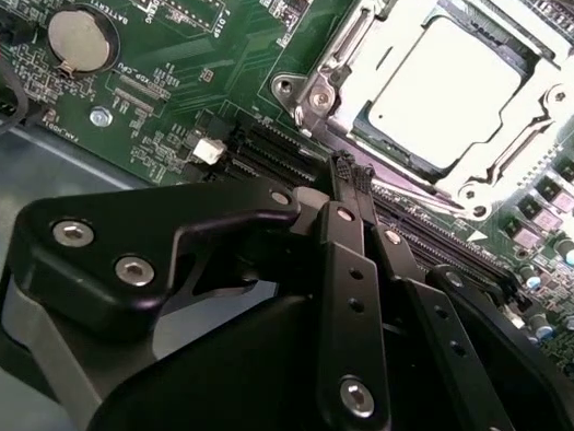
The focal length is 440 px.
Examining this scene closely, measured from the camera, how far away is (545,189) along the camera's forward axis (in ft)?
0.552

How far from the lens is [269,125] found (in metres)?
0.162

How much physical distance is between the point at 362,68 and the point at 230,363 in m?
0.107

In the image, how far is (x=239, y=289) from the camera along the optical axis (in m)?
0.112

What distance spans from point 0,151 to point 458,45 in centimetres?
16.1

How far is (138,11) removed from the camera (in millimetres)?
144

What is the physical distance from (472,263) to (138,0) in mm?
165

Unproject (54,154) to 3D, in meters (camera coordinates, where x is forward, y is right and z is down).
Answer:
(0.164, -0.086, -0.023)

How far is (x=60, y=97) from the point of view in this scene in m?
0.161

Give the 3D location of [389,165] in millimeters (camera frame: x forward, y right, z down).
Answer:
(163, 39, -19)

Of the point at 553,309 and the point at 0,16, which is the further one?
the point at 553,309

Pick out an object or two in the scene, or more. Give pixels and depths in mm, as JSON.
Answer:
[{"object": "cpu", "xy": [454, 90], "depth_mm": 144}]

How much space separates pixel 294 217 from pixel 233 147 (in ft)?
0.175

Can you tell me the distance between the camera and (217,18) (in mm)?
144

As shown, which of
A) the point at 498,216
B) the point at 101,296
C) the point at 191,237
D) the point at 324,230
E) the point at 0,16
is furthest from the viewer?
the point at 498,216

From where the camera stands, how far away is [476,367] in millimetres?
80

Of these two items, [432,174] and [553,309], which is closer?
[432,174]

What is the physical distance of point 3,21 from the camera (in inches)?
5.49
